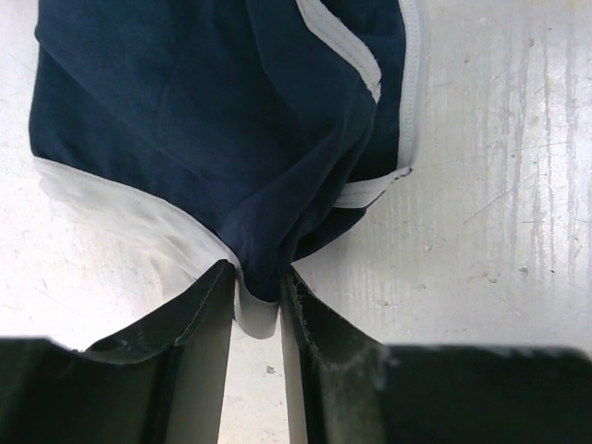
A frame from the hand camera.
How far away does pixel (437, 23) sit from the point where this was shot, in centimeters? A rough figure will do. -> 14 centimeters
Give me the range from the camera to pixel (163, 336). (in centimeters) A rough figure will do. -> 8 centimeters
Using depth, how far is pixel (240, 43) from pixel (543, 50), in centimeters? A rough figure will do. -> 10 centimeters
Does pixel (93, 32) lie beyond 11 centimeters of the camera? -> yes
